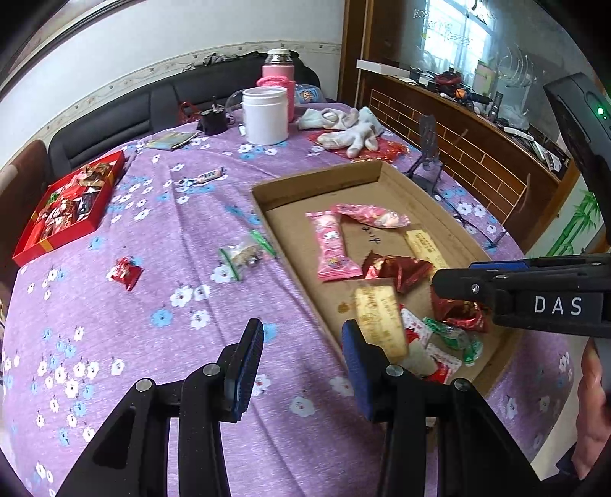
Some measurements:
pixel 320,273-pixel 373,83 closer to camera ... pixel 320,273
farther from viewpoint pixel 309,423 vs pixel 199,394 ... pixel 309,423
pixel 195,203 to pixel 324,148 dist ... 10 inches
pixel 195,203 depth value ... 12 inches
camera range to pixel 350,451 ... 5 inches
